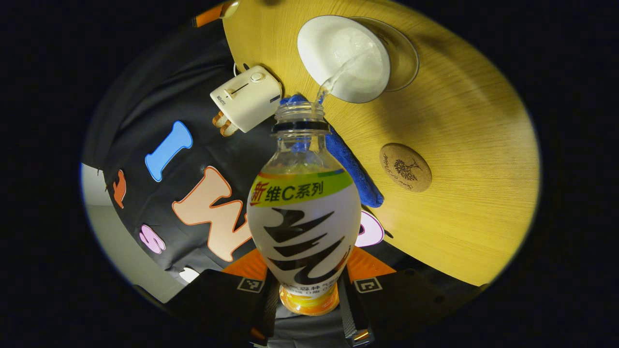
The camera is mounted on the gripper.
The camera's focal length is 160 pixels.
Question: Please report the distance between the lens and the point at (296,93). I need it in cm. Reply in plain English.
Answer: Around 37.6cm.

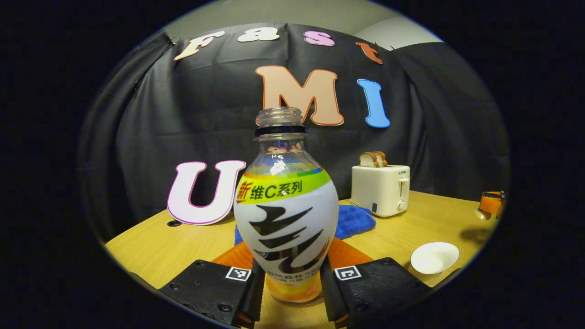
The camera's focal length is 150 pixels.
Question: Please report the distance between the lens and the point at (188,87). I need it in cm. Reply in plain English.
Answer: Around 53.8cm.

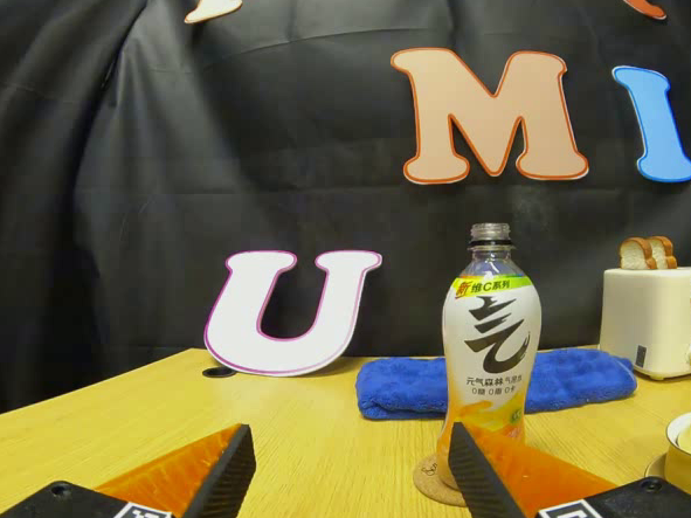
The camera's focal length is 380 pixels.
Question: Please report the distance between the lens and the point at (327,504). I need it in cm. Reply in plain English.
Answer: Around 25.0cm.

